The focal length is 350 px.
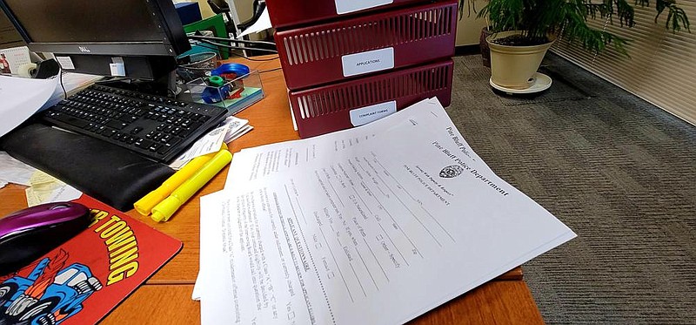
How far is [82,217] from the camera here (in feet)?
1.37

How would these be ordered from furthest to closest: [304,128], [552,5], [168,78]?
[552,5], [168,78], [304,128]

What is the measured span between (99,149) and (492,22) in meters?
1.92

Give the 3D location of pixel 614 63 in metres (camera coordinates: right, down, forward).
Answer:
(1.61, -0.60, 2.09)

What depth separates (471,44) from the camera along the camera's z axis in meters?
2.95

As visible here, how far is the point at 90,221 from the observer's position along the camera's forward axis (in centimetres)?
43

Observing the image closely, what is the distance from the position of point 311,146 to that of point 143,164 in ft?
0.76

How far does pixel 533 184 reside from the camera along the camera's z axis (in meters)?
1.41

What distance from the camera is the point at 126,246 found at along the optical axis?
39 cm

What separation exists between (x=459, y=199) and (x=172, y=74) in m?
0.63

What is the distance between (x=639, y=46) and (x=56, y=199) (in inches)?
102

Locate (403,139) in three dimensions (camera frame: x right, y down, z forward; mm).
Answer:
(74, -30, 464)

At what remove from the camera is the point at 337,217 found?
361 millimetres

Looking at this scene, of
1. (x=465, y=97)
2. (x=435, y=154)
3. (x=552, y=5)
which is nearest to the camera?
(x=435, y=154)

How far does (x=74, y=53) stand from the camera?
0.77 m

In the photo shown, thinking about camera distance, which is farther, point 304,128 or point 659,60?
point 659,60

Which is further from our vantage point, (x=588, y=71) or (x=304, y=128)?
(x=588, y=71)

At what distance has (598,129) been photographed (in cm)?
170

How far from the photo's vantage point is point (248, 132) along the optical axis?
589mm

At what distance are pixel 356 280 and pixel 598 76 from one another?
8.55 ft

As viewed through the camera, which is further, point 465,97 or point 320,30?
point 465,97

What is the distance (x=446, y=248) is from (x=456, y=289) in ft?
0.12

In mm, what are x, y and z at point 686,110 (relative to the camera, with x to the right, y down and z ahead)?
(1638, -252, 1676)
